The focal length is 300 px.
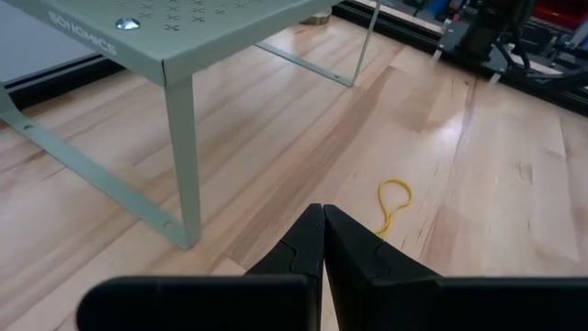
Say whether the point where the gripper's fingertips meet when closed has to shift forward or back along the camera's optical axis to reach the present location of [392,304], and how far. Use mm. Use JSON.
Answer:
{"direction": "back", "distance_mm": 62}

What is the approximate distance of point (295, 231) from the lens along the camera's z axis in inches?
3.22

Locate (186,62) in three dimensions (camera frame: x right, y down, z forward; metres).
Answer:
(-0.045, -0.043, 0.122)

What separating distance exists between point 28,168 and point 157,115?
0.386ft

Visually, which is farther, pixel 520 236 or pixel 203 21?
pixel 520 236

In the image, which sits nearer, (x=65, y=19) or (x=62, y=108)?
(x=65, y=19)

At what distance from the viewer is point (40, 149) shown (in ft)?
0.846

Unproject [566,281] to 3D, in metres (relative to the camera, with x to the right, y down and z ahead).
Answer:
(0.032, 0.013, 0.035)

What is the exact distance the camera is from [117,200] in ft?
0.775

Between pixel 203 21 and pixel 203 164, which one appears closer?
pixel 203 21

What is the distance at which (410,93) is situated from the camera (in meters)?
0.444

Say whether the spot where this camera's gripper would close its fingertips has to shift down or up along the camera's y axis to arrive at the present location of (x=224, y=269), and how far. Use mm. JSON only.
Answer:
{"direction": "down", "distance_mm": 54}

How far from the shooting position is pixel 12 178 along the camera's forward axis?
0.235 m

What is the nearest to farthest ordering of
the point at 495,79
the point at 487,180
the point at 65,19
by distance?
the point at 65,19
the point at 487,180
the point at 495,79

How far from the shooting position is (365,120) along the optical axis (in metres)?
0.375

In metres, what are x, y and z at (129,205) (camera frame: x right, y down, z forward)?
(-0.133, 0.030, 0.235)

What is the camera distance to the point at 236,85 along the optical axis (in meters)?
0.379

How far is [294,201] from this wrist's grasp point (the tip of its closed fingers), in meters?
0.159

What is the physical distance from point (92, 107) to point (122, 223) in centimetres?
15.5

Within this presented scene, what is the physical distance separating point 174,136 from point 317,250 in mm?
100

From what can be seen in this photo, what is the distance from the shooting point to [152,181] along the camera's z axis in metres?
0.256

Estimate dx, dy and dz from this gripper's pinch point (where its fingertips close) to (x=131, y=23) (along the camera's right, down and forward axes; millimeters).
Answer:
(-80, -80, 15)

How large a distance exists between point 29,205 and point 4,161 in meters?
0.057

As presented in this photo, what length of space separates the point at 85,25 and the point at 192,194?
0.323ft

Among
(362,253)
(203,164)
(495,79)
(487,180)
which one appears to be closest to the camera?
(362,253)

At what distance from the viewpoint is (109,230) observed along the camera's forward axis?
0.220 meters

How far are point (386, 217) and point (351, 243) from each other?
21.2cm
